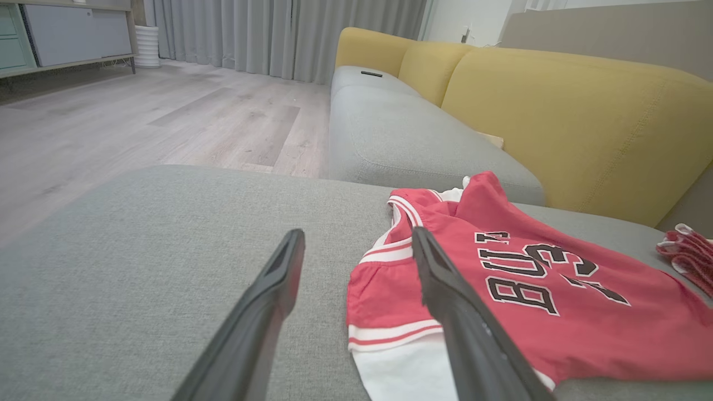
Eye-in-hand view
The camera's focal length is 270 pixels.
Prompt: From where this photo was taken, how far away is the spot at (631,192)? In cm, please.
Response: 64.9 cm

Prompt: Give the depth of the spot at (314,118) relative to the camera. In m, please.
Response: 2.067 m

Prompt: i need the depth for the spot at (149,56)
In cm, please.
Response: 251.2 cm

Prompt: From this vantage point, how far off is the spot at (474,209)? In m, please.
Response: 0.348 m

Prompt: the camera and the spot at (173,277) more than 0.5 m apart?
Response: No

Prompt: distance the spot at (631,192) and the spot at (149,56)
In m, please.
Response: 3.565 m

